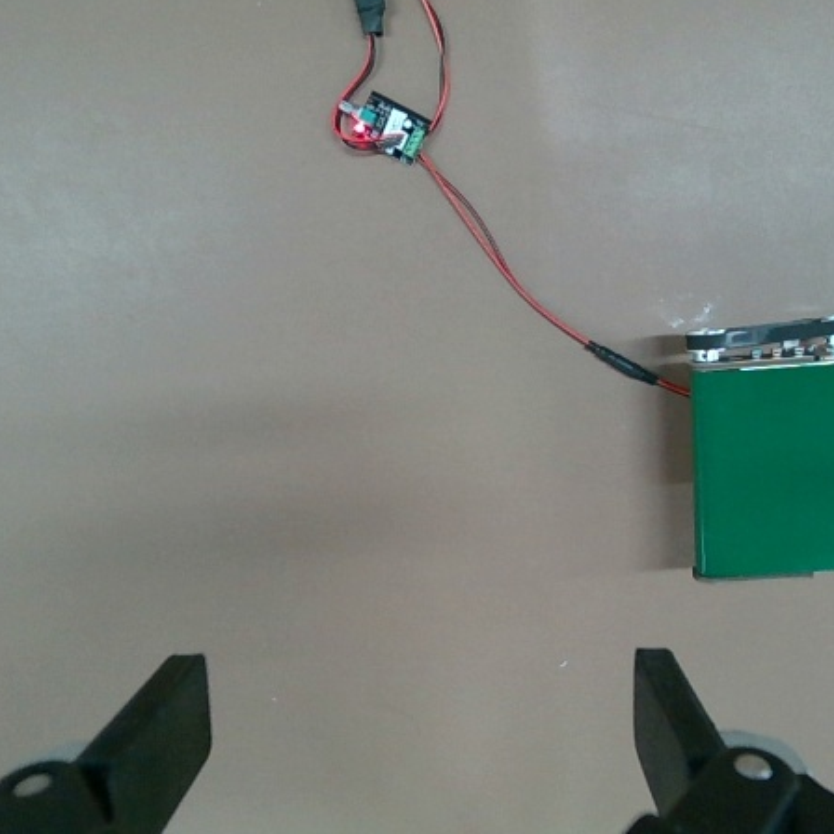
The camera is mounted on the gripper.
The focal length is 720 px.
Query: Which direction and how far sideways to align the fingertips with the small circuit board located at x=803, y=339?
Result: About 24.1 centimetres right, I think.
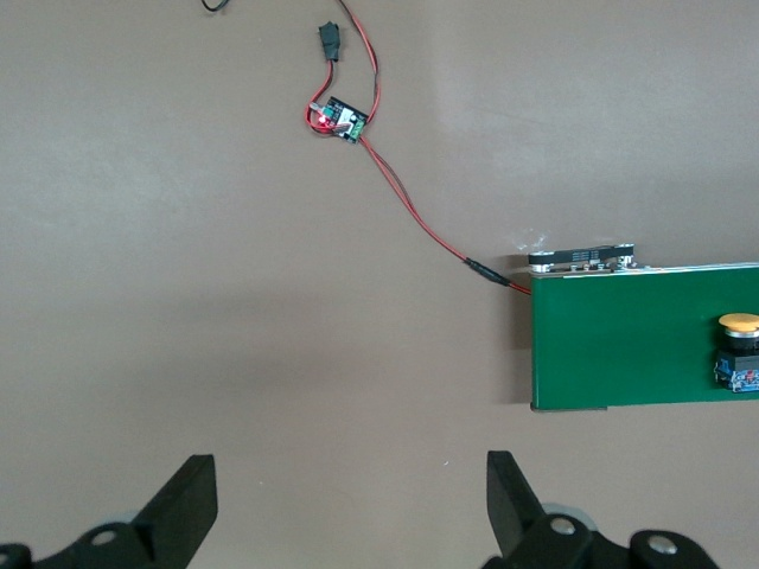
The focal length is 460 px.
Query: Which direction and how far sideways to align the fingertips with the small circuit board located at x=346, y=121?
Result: About 3.2 centimetres left, I think.
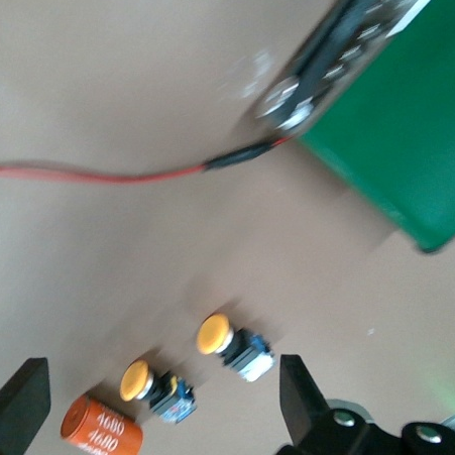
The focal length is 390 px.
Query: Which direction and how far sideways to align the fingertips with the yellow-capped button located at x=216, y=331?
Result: About 3.3 centimetres right, I think.
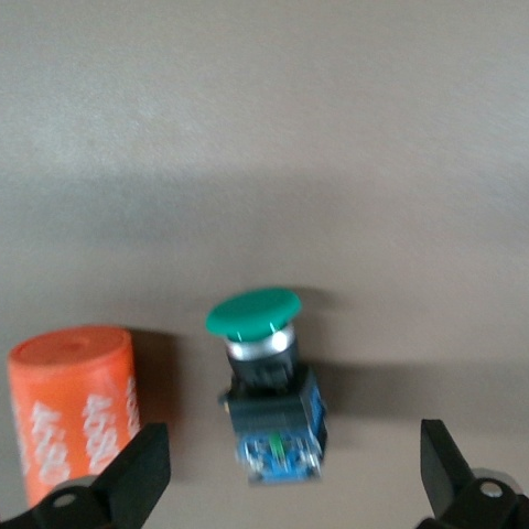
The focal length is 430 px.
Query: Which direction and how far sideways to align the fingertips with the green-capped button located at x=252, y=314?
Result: About 1.7 centimetres left, I think.
